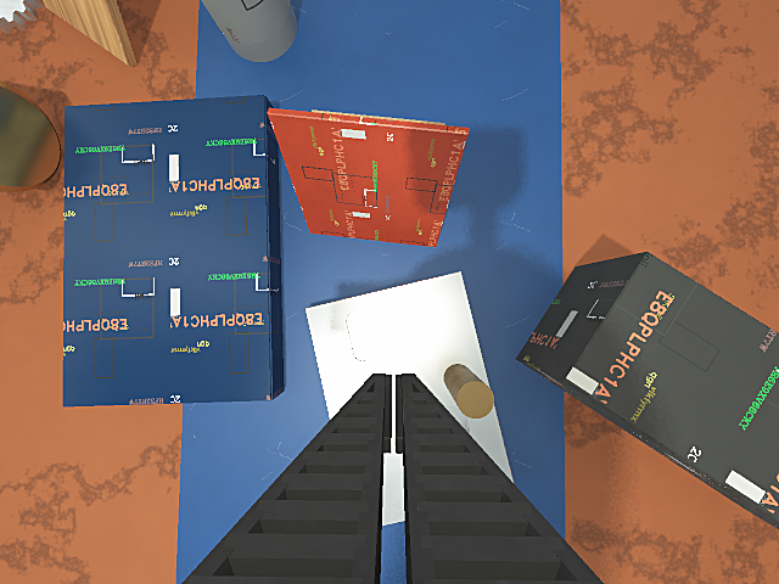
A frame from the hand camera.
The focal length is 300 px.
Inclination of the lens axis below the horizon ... 87°
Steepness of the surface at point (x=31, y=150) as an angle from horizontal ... 90°
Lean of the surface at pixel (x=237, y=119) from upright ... 90°
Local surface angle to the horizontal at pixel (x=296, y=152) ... 67°
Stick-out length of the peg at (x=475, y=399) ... 4.3cm
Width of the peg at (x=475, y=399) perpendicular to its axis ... 1.9cm
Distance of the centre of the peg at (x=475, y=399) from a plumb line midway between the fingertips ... 4.6cm
